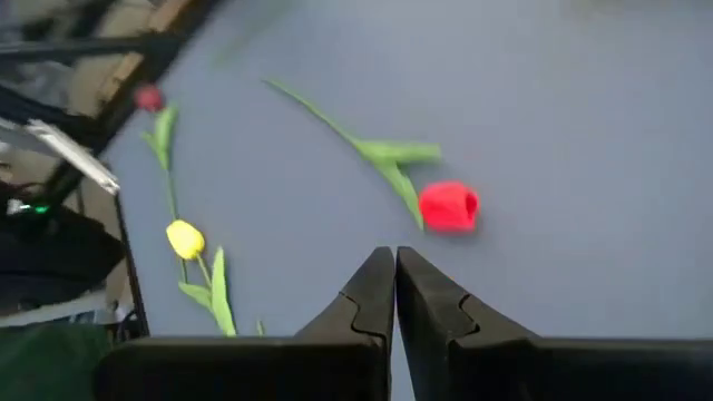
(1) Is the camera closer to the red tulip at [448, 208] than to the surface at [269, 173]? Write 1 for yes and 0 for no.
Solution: 1
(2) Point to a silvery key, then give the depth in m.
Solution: not found
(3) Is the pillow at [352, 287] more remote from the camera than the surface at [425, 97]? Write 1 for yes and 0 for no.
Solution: no pillow visible
